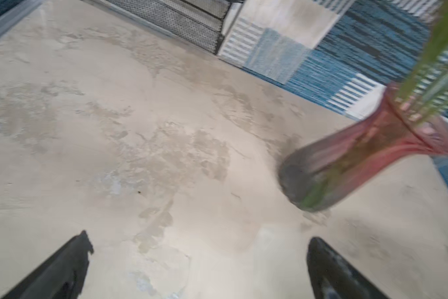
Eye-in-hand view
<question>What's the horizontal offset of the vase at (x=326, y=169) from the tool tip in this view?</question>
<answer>Roughly 19.3 cm to the right.</answer>
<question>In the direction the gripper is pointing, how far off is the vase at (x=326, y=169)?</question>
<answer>21.2 cm.</answer>
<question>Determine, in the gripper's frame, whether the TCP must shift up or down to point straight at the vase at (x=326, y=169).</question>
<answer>The gripper should go down.</answer>
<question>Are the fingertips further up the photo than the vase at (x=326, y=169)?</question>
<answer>No.</answer>
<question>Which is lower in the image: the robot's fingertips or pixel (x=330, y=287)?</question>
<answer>In the image, pixel (x=330, y=287) appears lower than the robot's fingertips.</answer>
